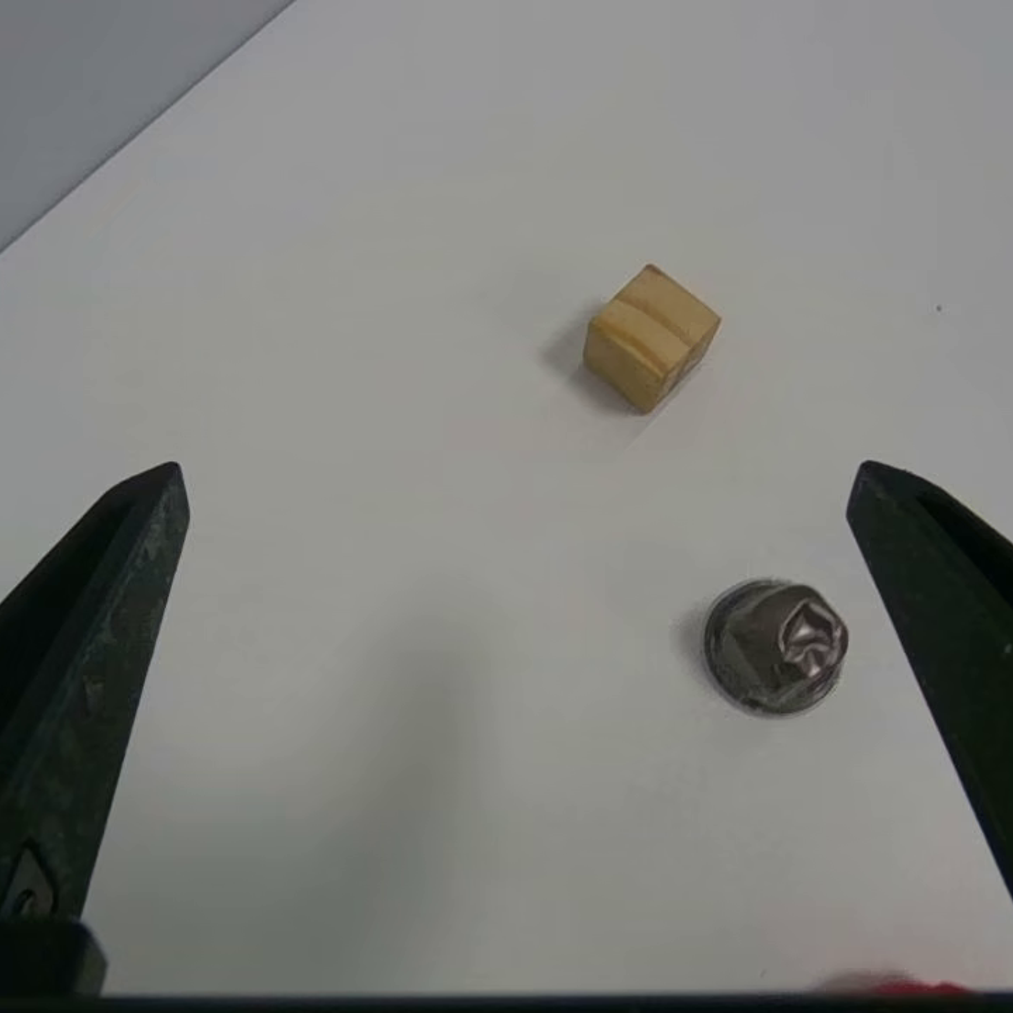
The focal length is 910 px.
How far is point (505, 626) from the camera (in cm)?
24.4
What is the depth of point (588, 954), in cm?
22.0
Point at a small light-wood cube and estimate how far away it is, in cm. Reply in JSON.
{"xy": [652, 328], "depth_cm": 23.7}
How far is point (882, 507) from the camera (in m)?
0.11
